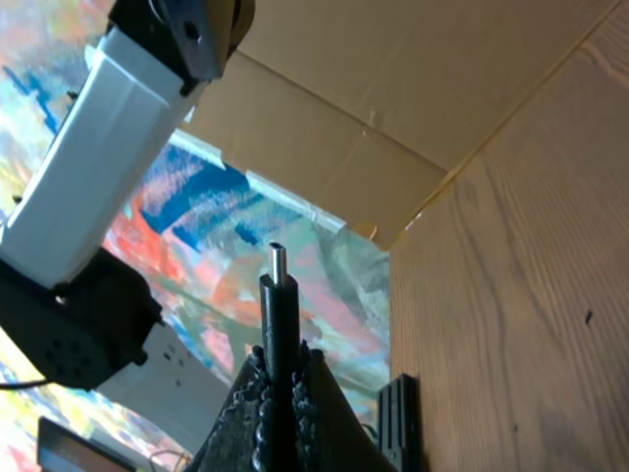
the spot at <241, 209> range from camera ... 36.8 inches
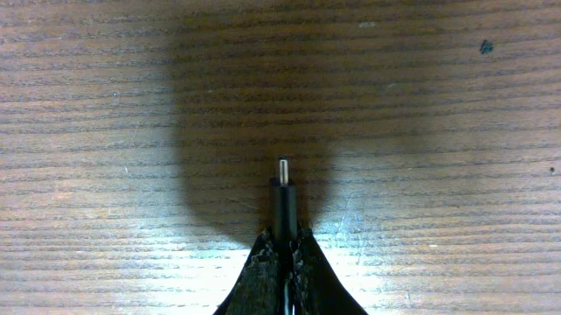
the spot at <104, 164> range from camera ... 3.3 inches
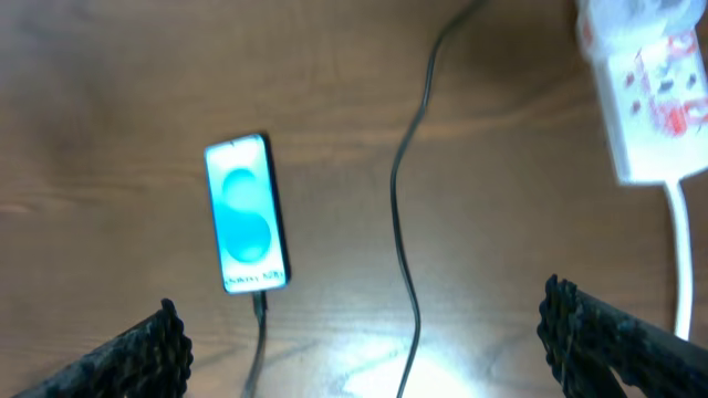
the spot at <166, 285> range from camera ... 15.8 inches
